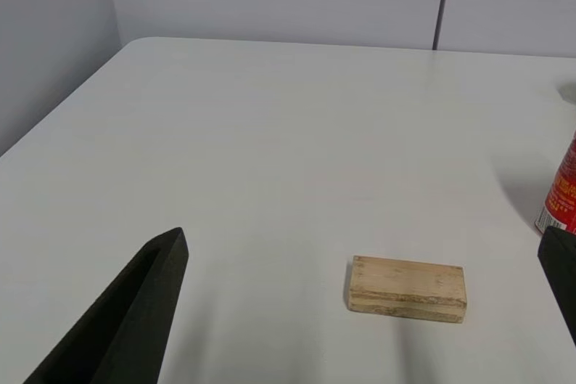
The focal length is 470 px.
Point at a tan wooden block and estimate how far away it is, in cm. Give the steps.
Position in the image: (400, 288)
Edge pixels: (350, 283), (466, 295)
Size in the image = √((466 − 350)² + (295 − 283)²) = 117 px
Physical size ≈ 6.0 cm
Distance = focal length × physical size / size in the image = 470 × 6.0 / 117 = 24.1 cm
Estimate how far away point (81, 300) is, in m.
0.246
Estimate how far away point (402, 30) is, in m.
0.580
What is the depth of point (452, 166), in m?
0.370
